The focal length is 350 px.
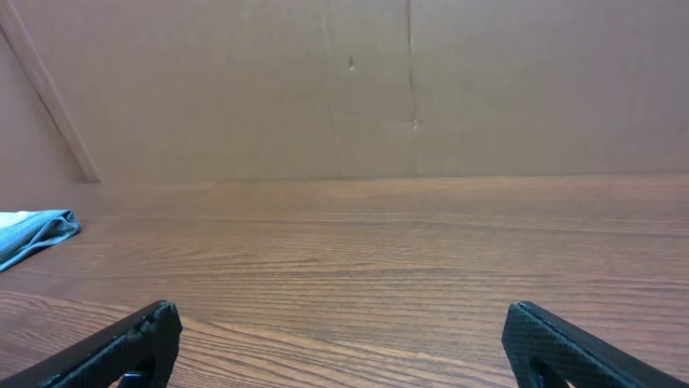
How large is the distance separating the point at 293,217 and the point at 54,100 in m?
0.725

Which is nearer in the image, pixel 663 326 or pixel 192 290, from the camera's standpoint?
pixel 663 326

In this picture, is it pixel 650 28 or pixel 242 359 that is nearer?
pixel 242 359

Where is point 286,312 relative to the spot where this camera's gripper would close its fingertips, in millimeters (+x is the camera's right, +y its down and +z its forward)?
(-58, 93, 279)

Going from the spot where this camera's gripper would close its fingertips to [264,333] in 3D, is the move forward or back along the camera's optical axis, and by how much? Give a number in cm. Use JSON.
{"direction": "forward", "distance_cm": 25.5}

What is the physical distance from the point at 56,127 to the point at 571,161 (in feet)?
3.767

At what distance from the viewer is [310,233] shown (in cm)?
51.7

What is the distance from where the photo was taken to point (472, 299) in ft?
1.144

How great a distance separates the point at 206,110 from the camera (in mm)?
719

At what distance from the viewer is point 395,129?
0.617 metres

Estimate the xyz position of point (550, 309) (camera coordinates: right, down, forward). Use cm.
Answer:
(19.4, 10.9, 32.1)

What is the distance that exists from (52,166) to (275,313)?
896mm

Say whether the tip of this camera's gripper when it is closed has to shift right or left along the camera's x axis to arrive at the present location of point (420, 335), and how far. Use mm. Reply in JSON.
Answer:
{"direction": "right", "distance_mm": 72}

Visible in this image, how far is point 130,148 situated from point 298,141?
1.466 feet

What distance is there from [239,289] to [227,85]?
42.6cm

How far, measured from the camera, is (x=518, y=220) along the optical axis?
462 mm

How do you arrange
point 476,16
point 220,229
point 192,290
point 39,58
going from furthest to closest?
point 39,58
point 220,229
point 476,16
point 192,290

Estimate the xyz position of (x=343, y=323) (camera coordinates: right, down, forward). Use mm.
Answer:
(3, 130, 345)

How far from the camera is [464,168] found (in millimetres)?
607

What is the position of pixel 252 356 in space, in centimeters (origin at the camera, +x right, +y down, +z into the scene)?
(-8.4, 15.4, 32.7)

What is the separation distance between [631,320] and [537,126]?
33.0 centimetres

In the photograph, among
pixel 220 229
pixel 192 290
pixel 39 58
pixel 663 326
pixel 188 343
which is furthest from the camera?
pixel 39 58

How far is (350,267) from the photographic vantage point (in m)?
0.425

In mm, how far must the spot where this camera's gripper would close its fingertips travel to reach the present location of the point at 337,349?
248

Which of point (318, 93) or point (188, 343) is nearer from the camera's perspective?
point (188, 343)

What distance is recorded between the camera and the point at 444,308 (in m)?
0.342

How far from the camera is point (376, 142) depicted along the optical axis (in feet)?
2.093
